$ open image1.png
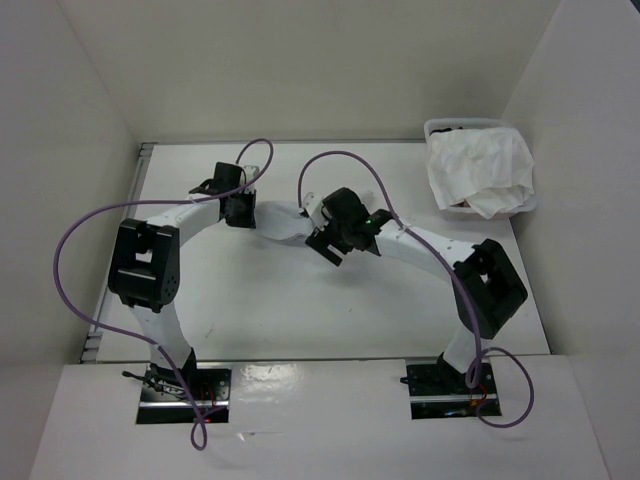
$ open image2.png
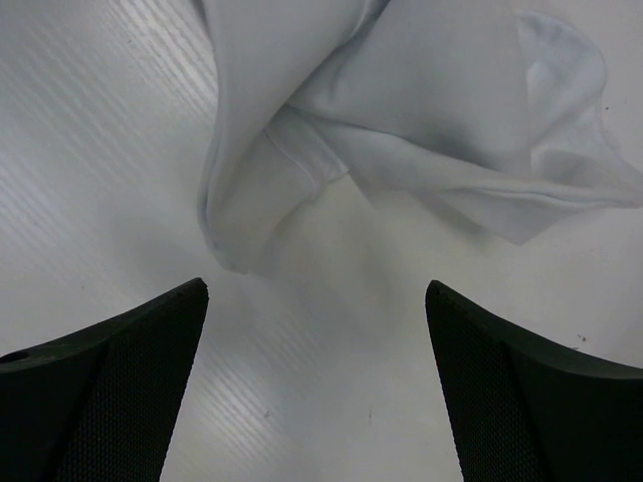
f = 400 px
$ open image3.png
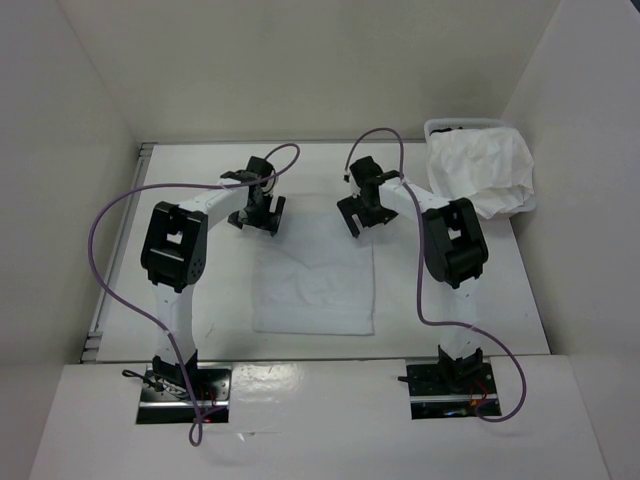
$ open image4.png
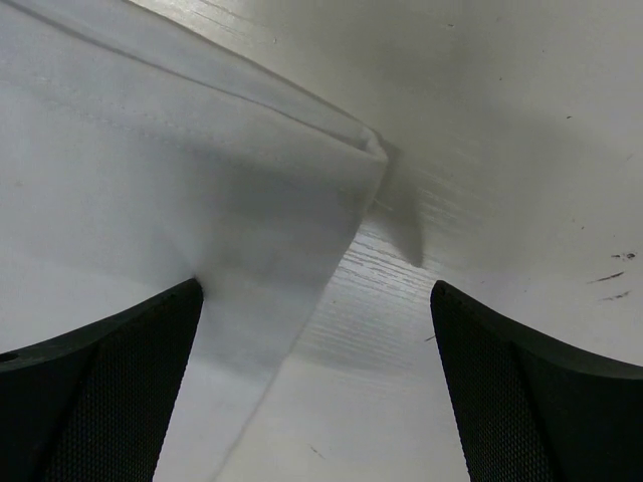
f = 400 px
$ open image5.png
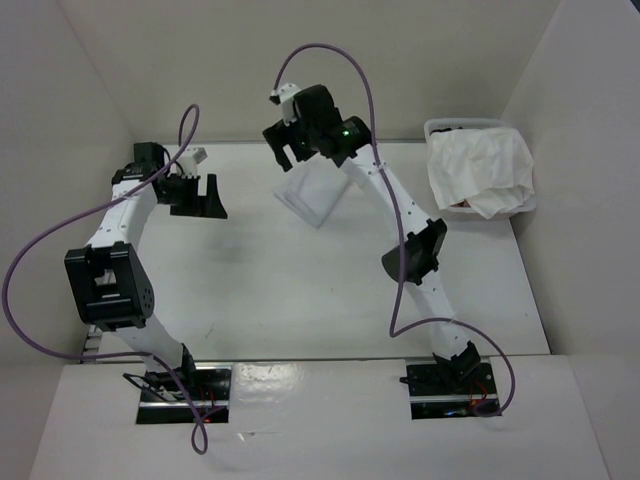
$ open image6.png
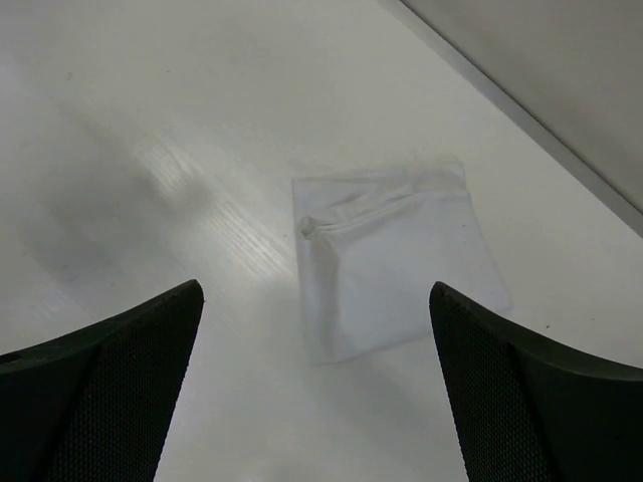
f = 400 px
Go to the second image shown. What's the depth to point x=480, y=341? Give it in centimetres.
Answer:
~9.5 cm
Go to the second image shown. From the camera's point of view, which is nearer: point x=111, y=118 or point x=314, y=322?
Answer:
point x=111, y=118
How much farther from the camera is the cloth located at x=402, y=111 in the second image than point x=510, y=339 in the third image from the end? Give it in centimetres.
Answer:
8.0 cm
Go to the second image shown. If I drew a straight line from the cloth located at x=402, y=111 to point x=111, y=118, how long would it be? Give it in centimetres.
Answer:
~13.5 cm
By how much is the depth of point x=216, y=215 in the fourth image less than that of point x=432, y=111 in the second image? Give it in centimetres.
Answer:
2.9 cm
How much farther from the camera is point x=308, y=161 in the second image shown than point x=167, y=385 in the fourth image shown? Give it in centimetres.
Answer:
9.6 cm
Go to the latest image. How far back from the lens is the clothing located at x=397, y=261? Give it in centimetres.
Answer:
~40.0 cm
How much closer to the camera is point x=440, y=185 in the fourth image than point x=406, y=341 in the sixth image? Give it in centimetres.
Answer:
25.7 cm
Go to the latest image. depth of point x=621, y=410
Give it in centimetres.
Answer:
~5.1 cm
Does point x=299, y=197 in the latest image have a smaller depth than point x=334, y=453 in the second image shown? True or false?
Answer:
false
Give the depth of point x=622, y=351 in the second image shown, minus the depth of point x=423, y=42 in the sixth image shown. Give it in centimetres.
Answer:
-9.3 cm
